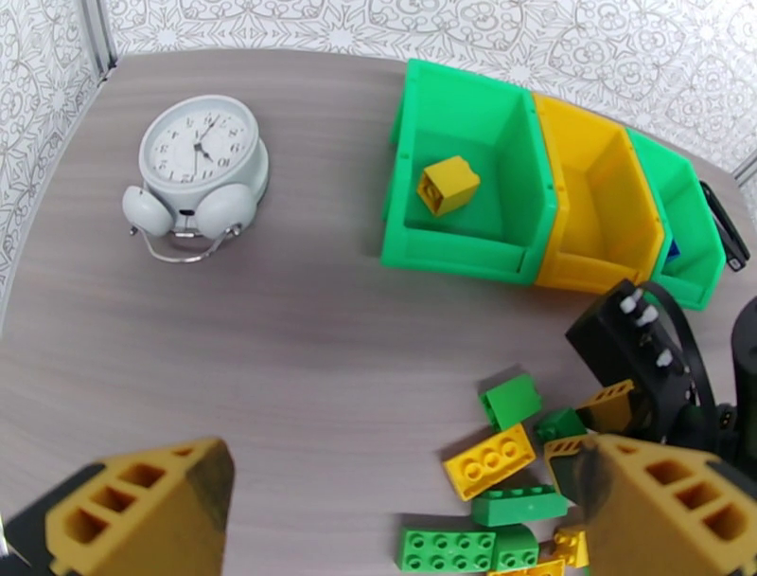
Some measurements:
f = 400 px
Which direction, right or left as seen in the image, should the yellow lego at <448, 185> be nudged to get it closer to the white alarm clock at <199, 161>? left
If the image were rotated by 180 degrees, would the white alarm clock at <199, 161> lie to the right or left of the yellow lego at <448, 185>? right
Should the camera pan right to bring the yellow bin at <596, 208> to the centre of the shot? yes
